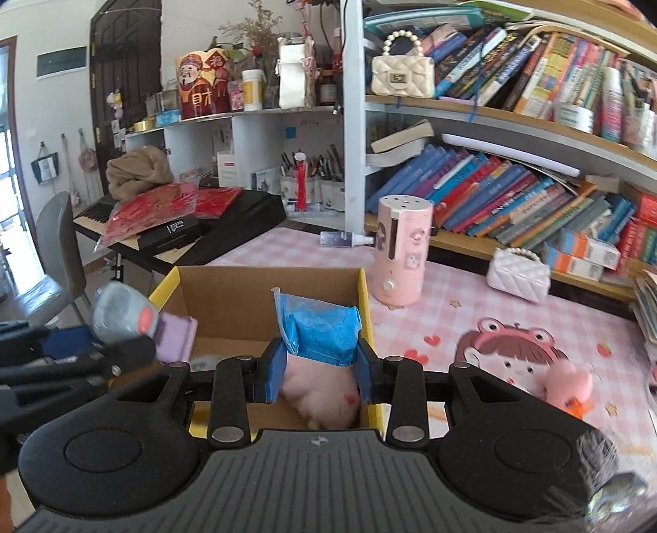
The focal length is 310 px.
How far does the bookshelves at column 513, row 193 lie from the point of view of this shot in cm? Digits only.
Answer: 54.1
